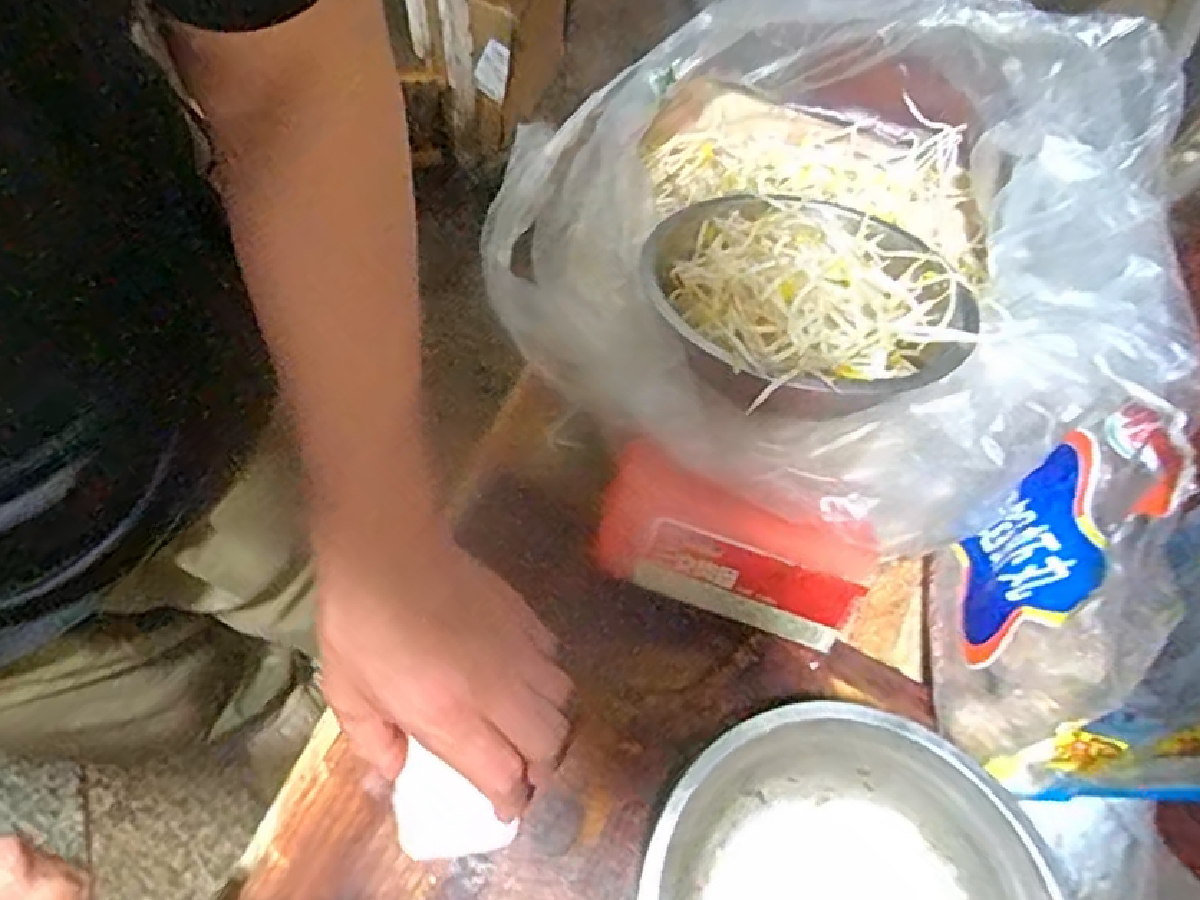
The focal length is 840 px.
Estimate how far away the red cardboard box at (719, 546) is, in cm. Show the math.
Endpoints: (604, 499), (860, 602)
Physical span ≈ 15.0 cm
Span in the image = √((860 − 604)² + (602 − 499)²) = 276 px
Distance from the camera = focal length × physical span / span in the image = 840 × 15.0 / 276 = 45.7 cm
